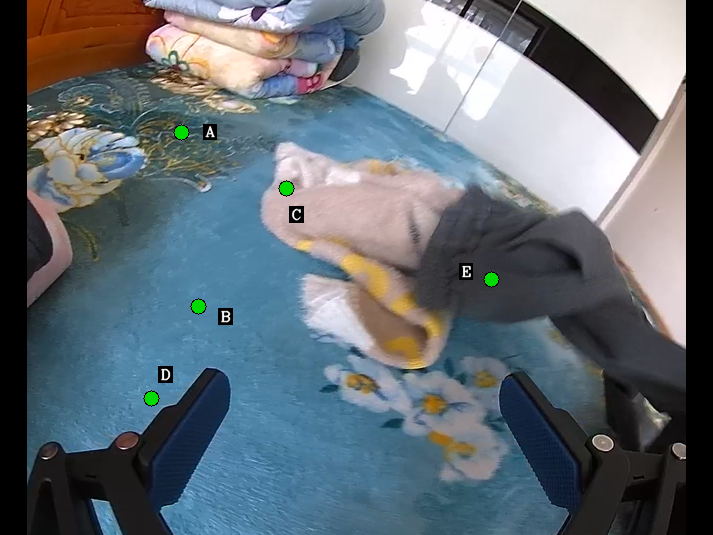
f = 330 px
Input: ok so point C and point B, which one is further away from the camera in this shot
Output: point C
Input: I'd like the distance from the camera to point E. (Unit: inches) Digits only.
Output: 9.8
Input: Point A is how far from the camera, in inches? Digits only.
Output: 16.4
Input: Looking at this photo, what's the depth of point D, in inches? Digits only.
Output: 6.2
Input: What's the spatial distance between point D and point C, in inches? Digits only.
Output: 9.8
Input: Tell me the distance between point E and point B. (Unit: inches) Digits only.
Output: 9.0
